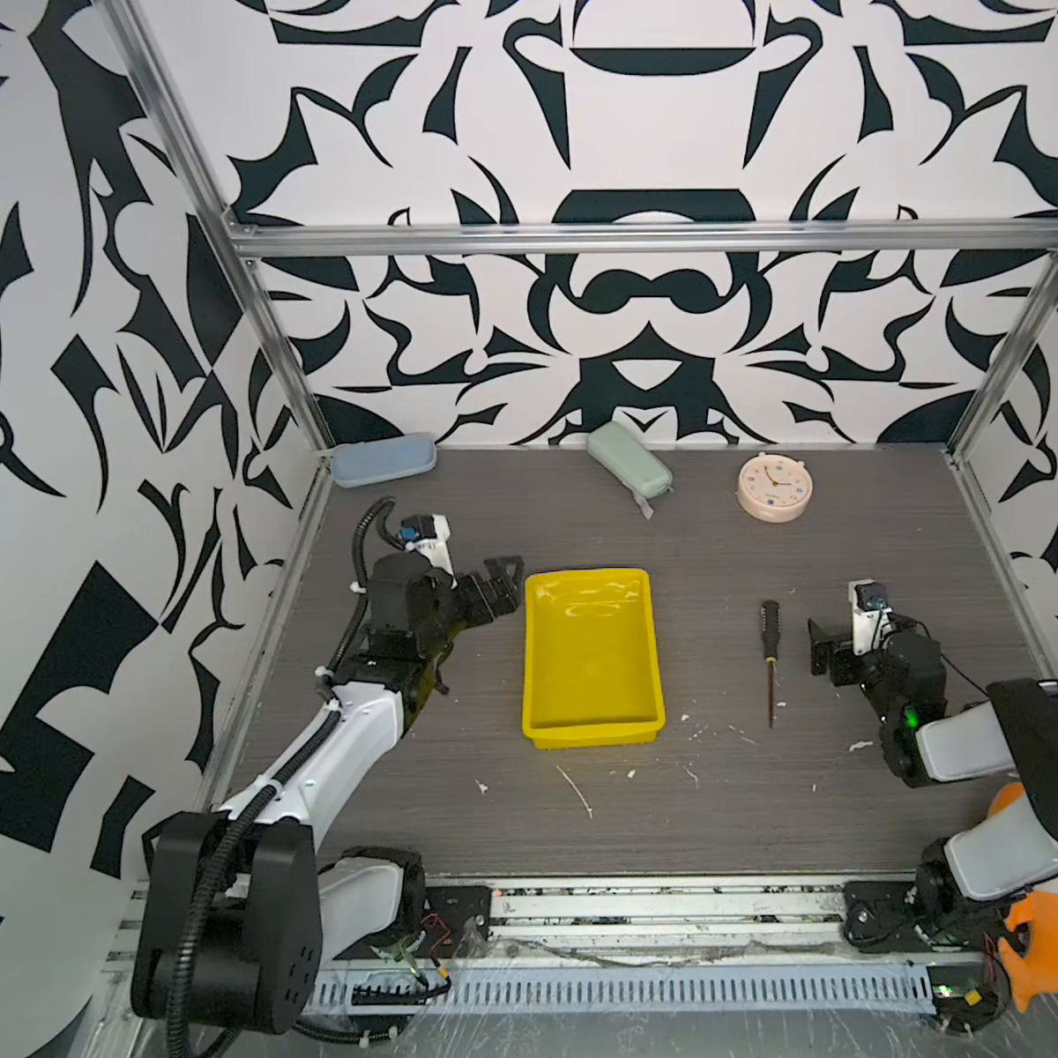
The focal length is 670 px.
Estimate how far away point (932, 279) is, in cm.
102.8
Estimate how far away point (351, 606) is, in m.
0.659
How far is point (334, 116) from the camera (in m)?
0.840
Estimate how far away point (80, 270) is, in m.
0.710
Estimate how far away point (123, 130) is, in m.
0.775
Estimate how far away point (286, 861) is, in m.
0.413
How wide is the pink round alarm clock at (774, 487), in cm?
13.6
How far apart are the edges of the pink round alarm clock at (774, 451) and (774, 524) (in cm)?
13.6
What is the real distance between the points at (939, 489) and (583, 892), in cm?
90.0
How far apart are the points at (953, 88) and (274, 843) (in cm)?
105.0
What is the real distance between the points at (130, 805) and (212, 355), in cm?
59.3
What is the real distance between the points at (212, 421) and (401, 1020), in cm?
79.0
